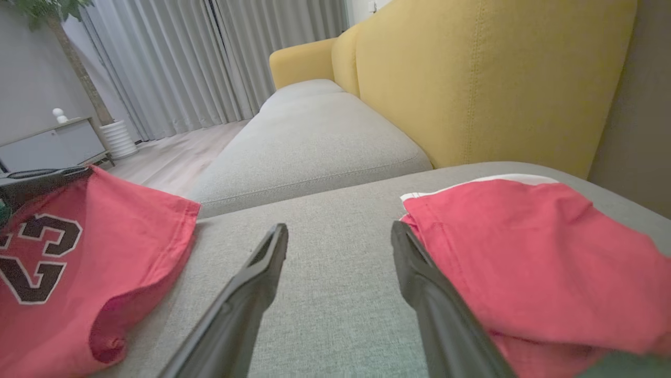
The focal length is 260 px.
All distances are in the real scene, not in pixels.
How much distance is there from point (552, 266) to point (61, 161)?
2922 millimetres

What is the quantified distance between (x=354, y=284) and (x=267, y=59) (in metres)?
3.557

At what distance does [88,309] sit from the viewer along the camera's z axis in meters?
0.187

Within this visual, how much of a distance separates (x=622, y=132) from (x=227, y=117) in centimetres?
366.9

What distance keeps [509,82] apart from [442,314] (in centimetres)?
48.2

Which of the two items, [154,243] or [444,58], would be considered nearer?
[154,243]

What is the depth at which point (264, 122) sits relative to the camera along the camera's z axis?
93.6cm

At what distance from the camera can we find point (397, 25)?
2.186 feet

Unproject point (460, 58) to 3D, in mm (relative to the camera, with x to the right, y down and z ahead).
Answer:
(208, -255, 427)

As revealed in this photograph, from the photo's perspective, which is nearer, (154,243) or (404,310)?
(404,310)

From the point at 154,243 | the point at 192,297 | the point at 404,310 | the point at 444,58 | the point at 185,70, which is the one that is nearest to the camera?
the point at 404,310

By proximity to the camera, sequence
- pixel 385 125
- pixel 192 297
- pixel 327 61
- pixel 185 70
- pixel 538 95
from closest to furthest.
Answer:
pixel 192 297 → pixel 538 95 → pixel 385 125 → pixel 327 61 → pixel 185 70

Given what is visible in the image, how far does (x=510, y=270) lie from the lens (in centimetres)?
15.1

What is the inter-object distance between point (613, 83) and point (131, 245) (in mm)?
744

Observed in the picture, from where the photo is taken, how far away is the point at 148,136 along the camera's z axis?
3346 millimetres

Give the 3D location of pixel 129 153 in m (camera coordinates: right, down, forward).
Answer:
(-2.244, -0.612, 2.743)

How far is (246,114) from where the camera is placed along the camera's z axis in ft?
11.048

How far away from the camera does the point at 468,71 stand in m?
0.422

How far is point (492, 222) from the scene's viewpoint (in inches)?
7.35

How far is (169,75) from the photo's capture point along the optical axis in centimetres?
307.1

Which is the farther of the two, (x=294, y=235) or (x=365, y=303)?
(x=294, y=235)

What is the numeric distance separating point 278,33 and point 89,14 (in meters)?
2.094

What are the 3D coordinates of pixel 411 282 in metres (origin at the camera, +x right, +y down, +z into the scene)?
(0.024, 0.023, 0.082)
